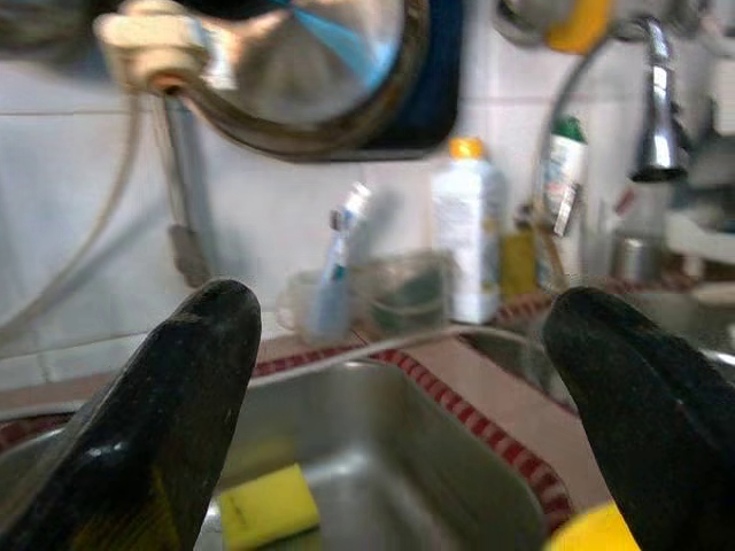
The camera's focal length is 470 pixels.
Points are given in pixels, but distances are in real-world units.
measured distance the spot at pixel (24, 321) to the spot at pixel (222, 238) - 213 mm
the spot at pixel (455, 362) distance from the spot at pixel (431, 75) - 325 mm
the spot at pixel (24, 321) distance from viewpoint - 468 mm
